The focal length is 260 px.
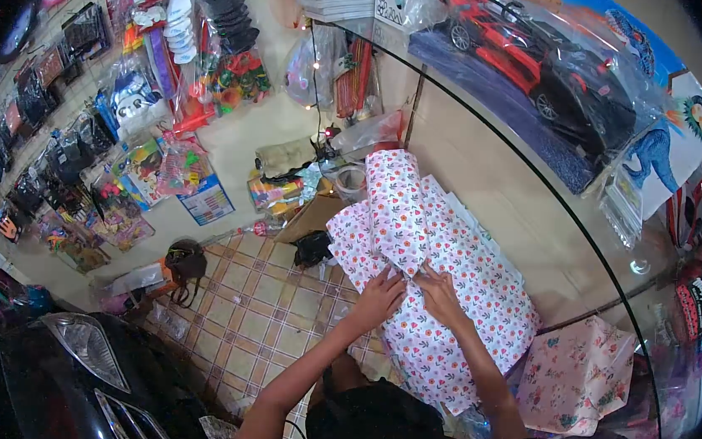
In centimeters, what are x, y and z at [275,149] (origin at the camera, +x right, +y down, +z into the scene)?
(-37.7, -35.3, 122.2)

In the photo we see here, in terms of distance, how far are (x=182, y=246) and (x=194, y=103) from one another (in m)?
1.045

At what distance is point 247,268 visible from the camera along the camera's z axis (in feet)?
5.011

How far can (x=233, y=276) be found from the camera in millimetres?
1501

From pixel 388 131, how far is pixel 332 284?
105.6cm

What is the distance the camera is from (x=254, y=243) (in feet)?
5.326

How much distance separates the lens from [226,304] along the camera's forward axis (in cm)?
140.0

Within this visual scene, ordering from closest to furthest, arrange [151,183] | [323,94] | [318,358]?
[318,358], [323,94], [151,183]

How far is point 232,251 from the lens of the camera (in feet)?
5.155

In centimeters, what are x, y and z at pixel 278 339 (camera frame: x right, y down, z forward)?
(-41.9, 68.6, 133.0)

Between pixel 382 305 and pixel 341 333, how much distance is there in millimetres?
98

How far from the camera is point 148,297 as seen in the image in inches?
49.37

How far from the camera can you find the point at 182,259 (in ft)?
4.582

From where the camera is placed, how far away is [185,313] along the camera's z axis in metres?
1.324

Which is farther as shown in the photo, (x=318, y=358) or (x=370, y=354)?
(x=370, y=354)

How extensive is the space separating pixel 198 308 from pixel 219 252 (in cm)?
40.8

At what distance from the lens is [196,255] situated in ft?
4.779

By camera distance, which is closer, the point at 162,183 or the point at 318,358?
the point at 318,358

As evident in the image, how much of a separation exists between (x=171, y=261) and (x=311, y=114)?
1.260 meters

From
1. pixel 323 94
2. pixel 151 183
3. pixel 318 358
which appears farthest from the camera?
pixel 151 183

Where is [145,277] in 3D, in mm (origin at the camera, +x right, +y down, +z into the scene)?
(-1328, 361, 1234)

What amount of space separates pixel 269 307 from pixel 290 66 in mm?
1253
